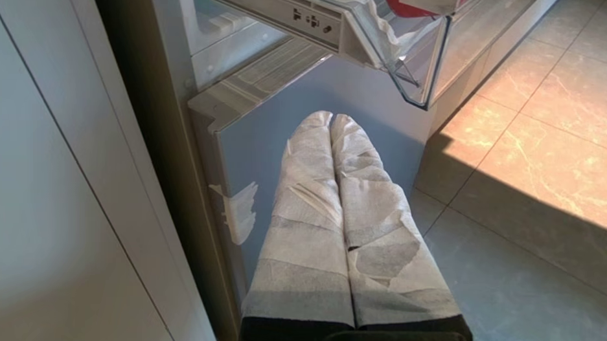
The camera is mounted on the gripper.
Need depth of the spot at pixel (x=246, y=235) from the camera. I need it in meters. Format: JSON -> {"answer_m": 0.533}
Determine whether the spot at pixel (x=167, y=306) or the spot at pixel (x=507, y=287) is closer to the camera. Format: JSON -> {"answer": "spot at pixel (x=167, y=306)"}
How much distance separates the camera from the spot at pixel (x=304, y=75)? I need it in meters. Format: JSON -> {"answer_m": 0.458}
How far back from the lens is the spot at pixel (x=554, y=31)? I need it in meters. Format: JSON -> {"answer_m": 2.027}
